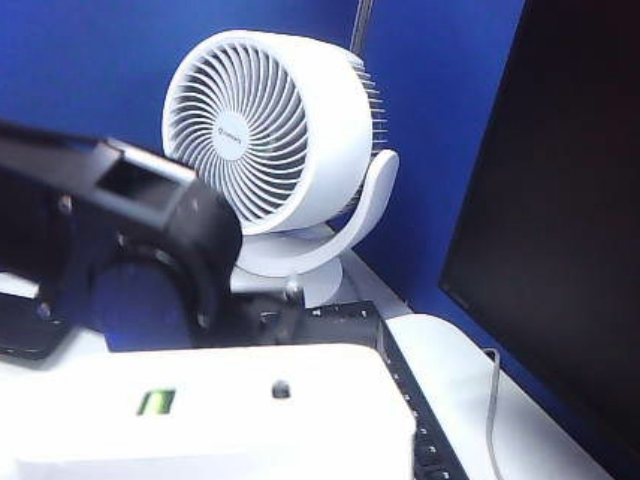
Relative to the camera, the spot at pixel (x=15, y=281) sits at a depth of 783 mm.
Looking through the camera, the spot at pixel (x=254, y=268) is about 767 mm away.
The depth of the spot at pixel (x=85, y=234) is 247 mm.
From where the picture was taken, the spot at pixel (x=571, y=29) is about 431 mm away.
